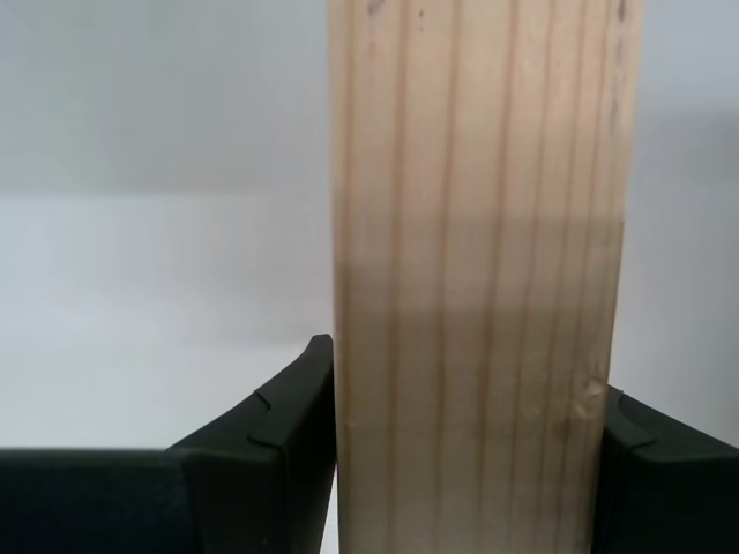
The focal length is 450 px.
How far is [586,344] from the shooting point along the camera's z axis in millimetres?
63

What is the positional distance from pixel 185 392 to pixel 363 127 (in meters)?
0.161

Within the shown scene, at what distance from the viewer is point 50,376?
178 millimetres

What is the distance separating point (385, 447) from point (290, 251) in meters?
0.127

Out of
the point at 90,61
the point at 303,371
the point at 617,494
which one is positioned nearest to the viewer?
the point at 617,494

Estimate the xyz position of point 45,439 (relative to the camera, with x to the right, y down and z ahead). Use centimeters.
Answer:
(-13.1, 6.2, 18.0)

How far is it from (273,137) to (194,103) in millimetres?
31

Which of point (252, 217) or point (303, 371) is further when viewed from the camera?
point (252, 217)

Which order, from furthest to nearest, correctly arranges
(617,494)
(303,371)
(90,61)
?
(90,61)
(303,371)
(617,494)

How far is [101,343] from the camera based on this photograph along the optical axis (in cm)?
17.8

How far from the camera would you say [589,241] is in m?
0.060

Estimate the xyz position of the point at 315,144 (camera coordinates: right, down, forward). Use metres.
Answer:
(-0.024, -0.052, 0.177)

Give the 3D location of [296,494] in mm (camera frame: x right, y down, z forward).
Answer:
(-12, 31, 66)

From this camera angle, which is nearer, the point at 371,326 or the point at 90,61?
the point at 371,326

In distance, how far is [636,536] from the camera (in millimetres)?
57

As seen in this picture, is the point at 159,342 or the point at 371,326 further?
the point at 159,342

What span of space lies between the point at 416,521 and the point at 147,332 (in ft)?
0.487

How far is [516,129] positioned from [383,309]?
0.092 feet

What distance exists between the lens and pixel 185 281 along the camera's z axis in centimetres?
17.9

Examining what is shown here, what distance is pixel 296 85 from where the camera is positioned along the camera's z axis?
0.568 feet

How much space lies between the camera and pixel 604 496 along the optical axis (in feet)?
0.208

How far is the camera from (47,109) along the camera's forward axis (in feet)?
0.543

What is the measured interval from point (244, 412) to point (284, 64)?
144mm
